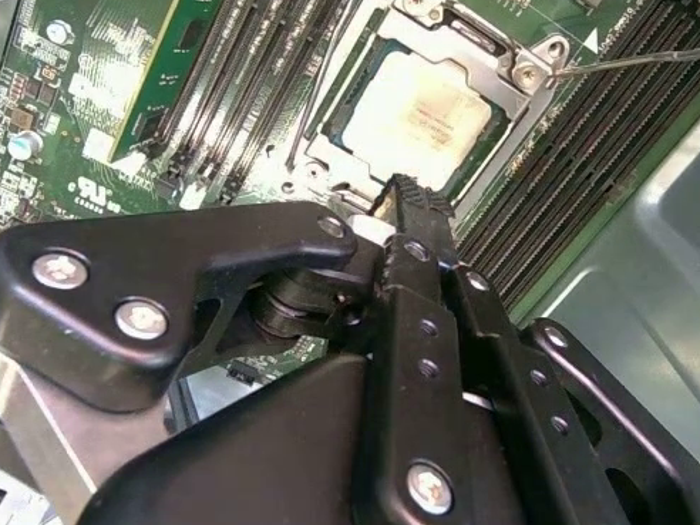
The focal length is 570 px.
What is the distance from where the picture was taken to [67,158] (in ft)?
0.705

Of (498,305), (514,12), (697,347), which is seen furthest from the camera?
(514,12)

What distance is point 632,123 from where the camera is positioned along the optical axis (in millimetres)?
202

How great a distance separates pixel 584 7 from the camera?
0.185 meters

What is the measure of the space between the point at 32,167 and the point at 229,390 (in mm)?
136

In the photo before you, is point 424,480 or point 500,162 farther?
point 500,162

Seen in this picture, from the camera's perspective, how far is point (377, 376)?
8.0 centimetres

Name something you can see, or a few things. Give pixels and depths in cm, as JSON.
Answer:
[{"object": "cpu", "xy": [417, 121], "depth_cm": 19.8}]

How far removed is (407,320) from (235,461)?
0.124 ft

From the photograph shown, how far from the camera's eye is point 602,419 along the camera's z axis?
0.103m

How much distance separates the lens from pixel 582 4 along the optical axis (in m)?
0.184

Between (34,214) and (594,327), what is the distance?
0.222m

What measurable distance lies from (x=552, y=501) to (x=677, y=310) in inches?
5.35

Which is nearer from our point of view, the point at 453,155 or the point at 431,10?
the point at 431,10

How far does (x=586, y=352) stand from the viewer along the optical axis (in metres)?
0.117

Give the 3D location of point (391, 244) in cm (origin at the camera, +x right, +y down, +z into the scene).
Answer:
(0.9, -0.4, 12.2)

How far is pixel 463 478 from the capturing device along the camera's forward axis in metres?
0.066

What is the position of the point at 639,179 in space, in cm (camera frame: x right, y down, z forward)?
(11.4, -3.2, 21.5)
